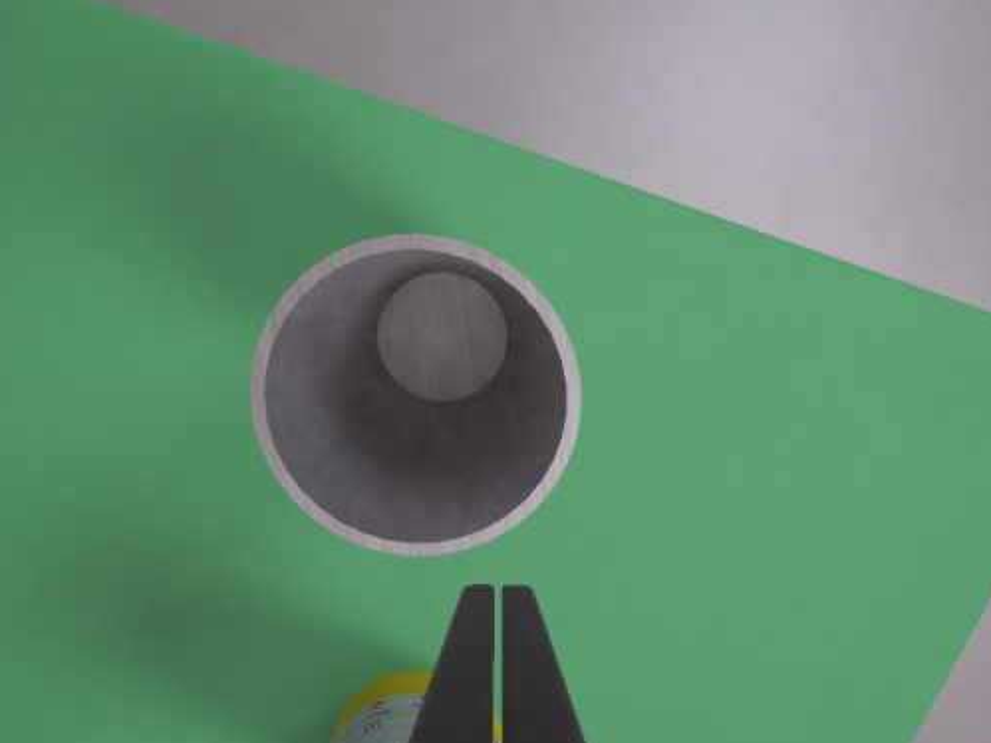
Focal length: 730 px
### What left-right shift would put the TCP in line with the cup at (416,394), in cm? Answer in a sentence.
To be in line with the cup at (416,394), the fingertips should slide 2.8 centimetres to the left.

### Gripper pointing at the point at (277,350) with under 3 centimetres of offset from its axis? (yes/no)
No.

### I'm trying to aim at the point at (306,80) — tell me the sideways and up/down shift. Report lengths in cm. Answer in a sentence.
The alignment correction needed for the point at (306,80) in the end effector's frame is 6.0 centimetres to the left and 10.1 centimetres up.

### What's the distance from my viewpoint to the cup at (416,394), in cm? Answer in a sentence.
The depth of the cup at (416,394) is 24.8 centimetres.

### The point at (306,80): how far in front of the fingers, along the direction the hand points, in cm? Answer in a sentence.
Only counting the approach direction, the point at (306,80) is forward of the fingertip plane by 14.0 centimetres.

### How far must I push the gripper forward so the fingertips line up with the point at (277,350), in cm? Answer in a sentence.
Moving straight along its axis, the tool tip reaches the level of the point at (277,350) after 5.0 centimetres.

